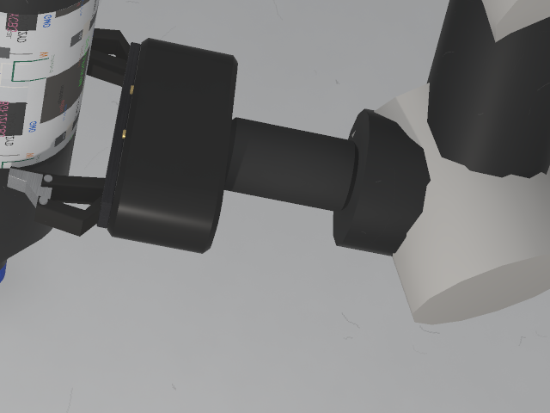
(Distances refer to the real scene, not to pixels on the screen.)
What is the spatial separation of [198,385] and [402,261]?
18.5 centimetres

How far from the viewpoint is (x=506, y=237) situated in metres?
0.762

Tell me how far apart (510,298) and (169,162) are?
22.4 centimetres

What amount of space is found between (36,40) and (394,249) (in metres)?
0.239

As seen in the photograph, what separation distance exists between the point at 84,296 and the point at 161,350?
63 millimetres

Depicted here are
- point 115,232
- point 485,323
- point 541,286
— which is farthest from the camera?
point 485,323

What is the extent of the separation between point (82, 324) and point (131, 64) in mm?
193

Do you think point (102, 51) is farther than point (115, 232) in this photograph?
Yes

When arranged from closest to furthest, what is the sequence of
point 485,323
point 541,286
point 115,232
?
point 115,232 → point 541,286 → point 485,323

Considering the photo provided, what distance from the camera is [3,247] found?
0.818 metres

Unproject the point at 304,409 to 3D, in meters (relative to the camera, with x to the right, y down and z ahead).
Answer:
(0.019, 0.130, 0.909)

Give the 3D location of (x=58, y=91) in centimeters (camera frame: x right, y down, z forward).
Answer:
(-11.2, -5.9, 73.2)

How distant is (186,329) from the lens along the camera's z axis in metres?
0.922

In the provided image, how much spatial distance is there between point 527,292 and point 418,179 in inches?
4.36

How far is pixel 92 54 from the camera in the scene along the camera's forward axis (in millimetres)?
819

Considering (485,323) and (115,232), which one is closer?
(115,232)

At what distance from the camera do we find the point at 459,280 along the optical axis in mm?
762

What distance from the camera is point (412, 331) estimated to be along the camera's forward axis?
93.4 centimetres

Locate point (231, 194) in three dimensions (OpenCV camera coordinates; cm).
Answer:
(-2.9, -0.8, 95.9)

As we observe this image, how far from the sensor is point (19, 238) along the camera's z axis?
0.818 m

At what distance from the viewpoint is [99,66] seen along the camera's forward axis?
82.1 cm

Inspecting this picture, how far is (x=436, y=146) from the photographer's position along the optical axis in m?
0.783

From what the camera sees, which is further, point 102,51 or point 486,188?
point 102,51
